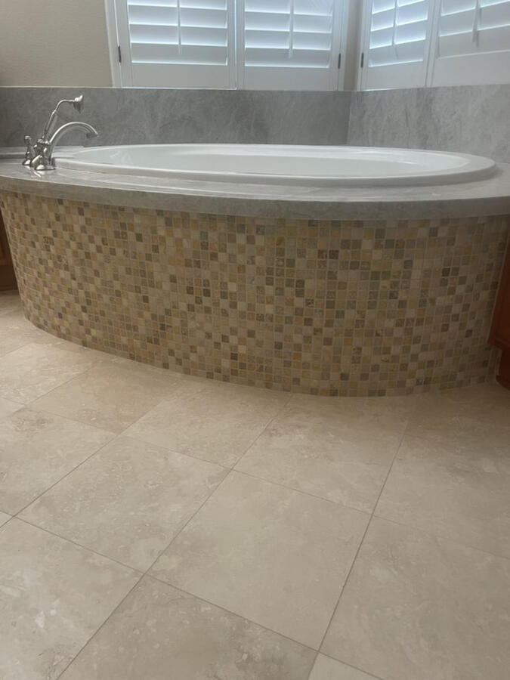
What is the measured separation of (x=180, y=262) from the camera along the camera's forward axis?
150 centimetres

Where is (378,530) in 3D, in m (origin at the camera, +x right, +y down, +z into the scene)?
(0.24, 0.37, 1.05)

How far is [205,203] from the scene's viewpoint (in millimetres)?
1372

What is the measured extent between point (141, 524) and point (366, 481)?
493 millimetres

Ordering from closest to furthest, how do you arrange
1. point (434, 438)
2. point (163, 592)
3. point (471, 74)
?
point (163, 592) → point (434, 438) → point (471, 74)

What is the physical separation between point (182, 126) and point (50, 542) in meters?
2.25

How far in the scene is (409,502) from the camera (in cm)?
113

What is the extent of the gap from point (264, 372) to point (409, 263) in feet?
1.64

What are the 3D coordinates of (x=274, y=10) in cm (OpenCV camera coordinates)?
(10, -163, 265)

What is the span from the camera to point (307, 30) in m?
2.73

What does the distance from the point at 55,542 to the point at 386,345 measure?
3.08 ft

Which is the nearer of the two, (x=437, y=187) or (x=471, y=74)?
(x=437, y=187)

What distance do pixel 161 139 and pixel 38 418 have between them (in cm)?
179

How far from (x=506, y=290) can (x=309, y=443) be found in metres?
0.68

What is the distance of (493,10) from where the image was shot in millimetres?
2006

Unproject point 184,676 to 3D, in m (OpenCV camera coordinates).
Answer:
(-0.10, 0.49, 0.78)

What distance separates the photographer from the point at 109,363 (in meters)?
1.72

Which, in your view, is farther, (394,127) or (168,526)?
(394,127)

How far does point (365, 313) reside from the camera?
4.66ft

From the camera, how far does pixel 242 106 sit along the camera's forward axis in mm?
2770

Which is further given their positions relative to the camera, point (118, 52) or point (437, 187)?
point (118, 52)

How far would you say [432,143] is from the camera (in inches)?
95.1

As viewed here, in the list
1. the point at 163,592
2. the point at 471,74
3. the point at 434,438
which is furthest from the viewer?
the point at 471,74
